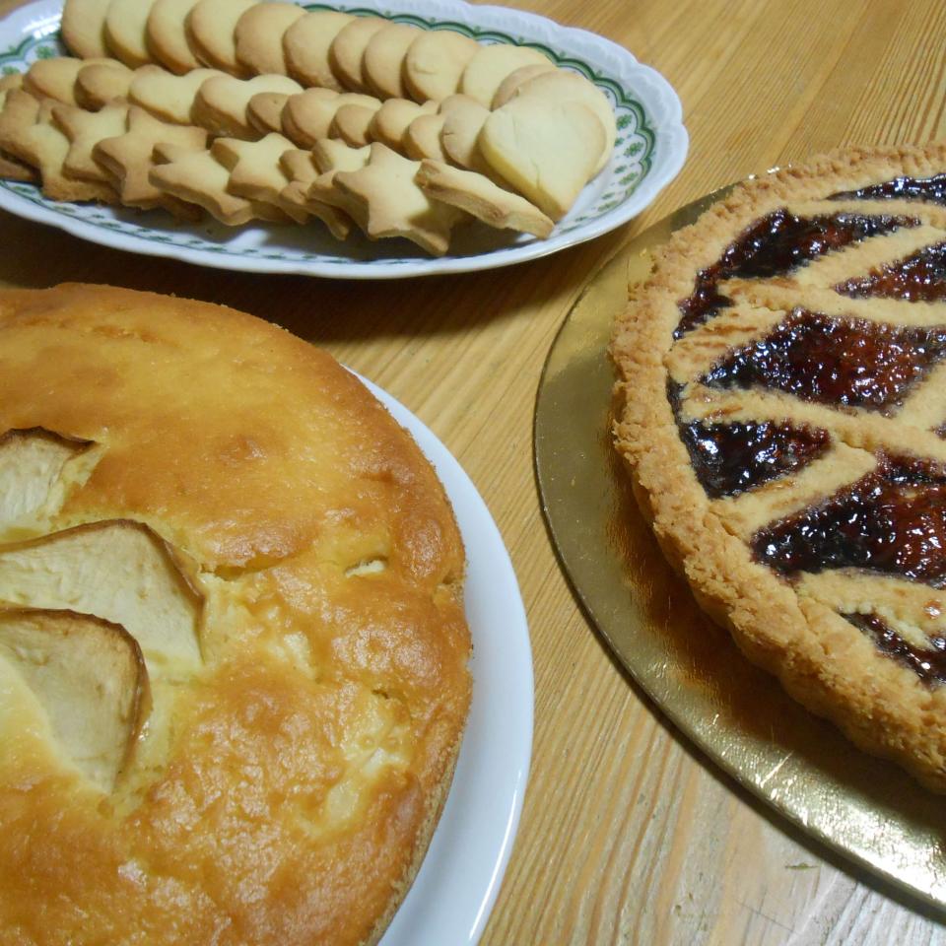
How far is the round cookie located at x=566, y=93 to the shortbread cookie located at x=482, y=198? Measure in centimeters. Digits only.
9.1
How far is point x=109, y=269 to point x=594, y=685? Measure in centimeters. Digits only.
28.6
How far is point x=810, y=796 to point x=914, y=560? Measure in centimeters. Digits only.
8.9
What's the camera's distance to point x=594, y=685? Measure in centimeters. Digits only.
43.8
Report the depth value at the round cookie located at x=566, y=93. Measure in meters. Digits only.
0.553
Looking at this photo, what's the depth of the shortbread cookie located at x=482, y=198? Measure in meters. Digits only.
0.496
